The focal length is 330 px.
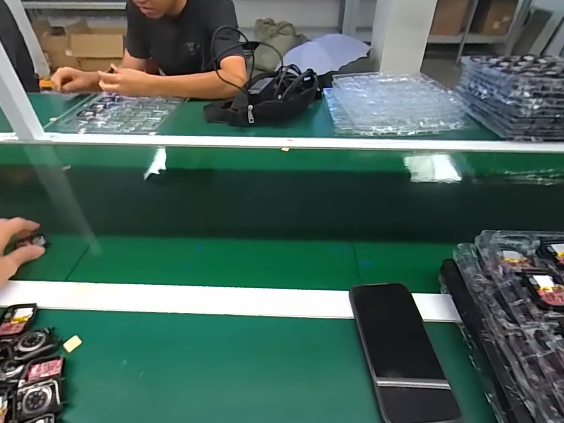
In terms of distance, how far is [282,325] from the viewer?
0.463 metres

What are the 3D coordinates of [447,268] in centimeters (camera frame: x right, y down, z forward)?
(21.2, 7.3, 41.8)

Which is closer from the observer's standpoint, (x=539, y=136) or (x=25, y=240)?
(x=25, y=240)

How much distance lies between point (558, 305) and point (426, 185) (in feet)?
2.373

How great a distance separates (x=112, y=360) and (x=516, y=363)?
43.8 cm

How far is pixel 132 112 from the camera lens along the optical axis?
0.907 metres

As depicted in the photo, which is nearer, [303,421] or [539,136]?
[303,421]

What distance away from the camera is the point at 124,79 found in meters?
0.920

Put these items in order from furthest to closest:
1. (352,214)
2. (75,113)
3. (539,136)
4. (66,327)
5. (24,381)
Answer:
(352,214), (75,113), (539,136), (66,327), (24,381)

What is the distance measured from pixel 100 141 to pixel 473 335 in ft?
2.824

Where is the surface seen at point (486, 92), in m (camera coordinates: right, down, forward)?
(0.539, -0.313, 0.859)

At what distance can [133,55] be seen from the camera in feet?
4.046

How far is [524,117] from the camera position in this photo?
0.761 m

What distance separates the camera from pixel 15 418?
0.311 meters

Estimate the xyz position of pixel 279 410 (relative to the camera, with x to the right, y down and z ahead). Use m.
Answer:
(-0.003, 0.264, 0.435)

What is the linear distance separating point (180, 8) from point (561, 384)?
124.2cm

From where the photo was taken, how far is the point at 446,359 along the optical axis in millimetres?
383

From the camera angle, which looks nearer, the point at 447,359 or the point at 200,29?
the point at 447,359

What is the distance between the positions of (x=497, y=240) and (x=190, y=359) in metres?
0.424

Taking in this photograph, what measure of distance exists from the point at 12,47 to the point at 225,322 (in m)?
1.270

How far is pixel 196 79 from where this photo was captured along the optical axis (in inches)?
37.08

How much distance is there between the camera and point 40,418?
0.313 m

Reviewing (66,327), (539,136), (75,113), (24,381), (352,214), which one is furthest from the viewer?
(352,214)
